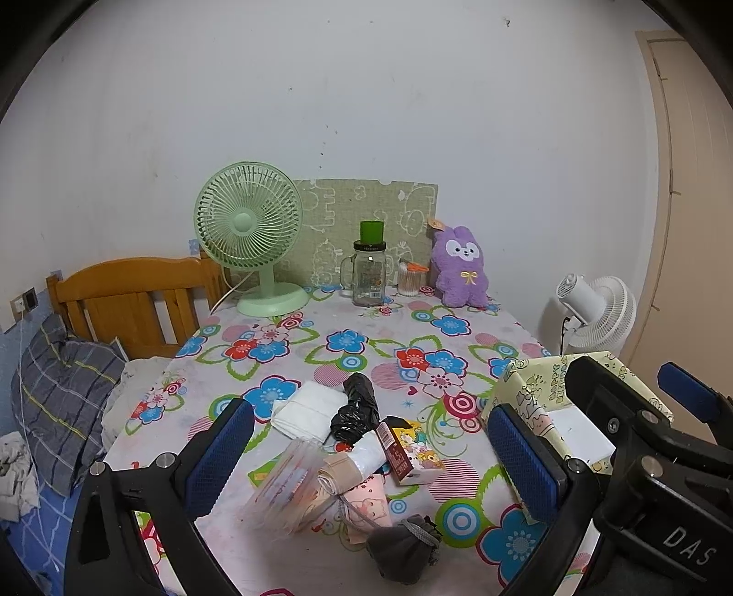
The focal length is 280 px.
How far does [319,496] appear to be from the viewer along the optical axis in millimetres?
212

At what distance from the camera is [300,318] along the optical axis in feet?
1.883

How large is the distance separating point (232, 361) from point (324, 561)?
34.9 cm

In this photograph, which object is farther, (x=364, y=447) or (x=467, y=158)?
(x=467, y=158)

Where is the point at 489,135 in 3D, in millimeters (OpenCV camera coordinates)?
(325, -503, 595)

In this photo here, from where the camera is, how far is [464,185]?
26.00 inches

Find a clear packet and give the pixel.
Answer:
(284,491)

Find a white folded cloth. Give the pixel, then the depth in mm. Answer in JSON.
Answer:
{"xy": [307, 406], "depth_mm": 313}

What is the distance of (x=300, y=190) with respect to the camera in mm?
639

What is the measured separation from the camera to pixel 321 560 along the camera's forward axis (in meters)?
0.172

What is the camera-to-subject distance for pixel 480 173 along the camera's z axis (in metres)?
0.646

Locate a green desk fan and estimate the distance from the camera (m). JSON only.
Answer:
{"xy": [250, 234], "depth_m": 0.458}

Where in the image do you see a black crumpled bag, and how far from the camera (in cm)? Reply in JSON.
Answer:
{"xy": [355, 408], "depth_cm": 30.2}

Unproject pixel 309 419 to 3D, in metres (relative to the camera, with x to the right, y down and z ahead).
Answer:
(-0.066, 0.110, 0.298)

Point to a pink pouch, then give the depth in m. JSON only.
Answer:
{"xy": [367, 500], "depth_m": 0.223}

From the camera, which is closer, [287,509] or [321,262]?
[287,509]

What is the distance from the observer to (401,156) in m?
0.619

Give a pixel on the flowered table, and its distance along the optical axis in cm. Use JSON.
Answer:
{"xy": [367, 339], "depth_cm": 50.2}

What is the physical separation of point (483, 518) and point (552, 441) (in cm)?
10.3

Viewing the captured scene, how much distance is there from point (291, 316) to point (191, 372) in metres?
0.248

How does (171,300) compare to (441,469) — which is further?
(171,300)

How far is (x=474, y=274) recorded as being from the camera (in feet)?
2.079

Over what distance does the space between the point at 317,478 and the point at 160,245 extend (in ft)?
2.602
